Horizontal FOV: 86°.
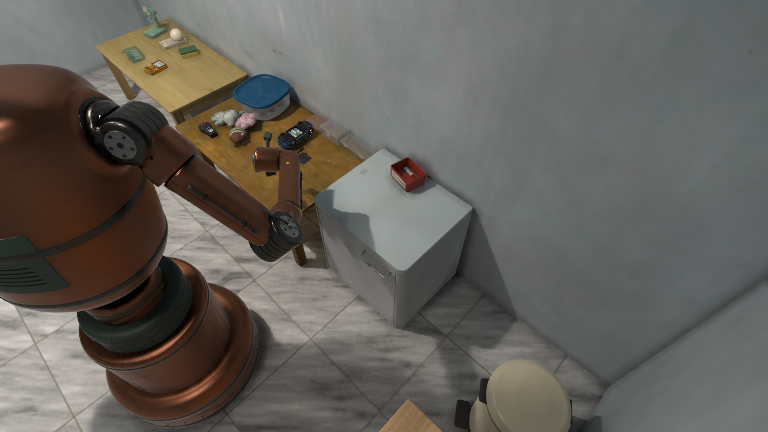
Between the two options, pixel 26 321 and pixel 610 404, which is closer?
pixel 610 404

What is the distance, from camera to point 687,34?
78.5 centimetres

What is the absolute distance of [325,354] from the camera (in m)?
1.68

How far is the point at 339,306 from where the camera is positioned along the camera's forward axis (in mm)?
1806

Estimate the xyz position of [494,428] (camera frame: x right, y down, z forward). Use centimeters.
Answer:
(32.8, 63.1, 122.5)

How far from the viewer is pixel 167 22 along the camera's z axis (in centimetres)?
261.3

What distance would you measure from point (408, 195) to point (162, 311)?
2.946ft

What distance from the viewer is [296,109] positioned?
6.630ft

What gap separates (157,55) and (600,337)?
263.8 cm

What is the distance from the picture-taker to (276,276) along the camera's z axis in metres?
1.90

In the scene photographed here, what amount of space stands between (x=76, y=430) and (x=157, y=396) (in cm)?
41.5

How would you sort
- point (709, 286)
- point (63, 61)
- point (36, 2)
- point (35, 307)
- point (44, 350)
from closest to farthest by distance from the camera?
point (35, 307) < point (709, 286) < point (44, 350) < point (36, 2) < point (63, 61)

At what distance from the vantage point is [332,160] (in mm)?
1801

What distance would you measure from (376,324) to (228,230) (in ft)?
2.93

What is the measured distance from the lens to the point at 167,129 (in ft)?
2.76

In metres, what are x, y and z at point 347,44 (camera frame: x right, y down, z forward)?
(-0.135, -0.633, 1.523)

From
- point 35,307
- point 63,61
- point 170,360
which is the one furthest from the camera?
point 63,61

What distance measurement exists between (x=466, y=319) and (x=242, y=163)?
117.8 cm

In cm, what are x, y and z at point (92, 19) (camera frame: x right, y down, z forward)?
(-194.6, -131.2, 275.4)

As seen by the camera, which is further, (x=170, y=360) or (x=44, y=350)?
(x=44, y=350)

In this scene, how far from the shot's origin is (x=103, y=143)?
31.27 inches

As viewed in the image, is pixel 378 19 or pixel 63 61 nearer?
pixel 378 19

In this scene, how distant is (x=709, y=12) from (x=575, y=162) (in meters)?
0.44
